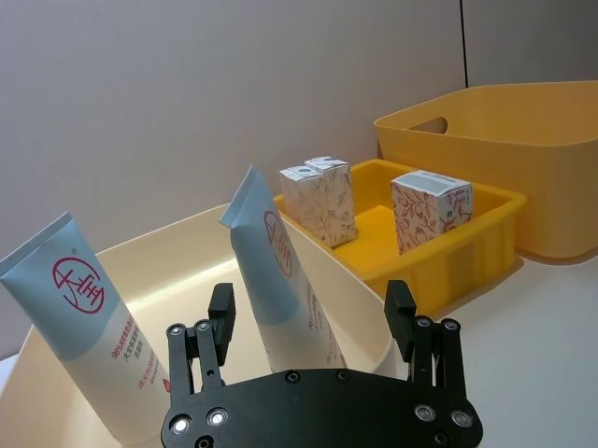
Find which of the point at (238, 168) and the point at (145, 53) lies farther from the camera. The point at (238, 168).
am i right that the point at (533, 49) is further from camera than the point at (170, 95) Yes.
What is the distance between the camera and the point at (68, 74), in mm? Approximately 376 mm.
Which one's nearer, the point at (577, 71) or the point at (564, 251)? The point at (564, 251).
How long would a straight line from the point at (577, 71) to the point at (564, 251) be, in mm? Approximately 509 mm.
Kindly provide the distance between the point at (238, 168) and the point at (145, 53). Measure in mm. Approximately 164 mm.
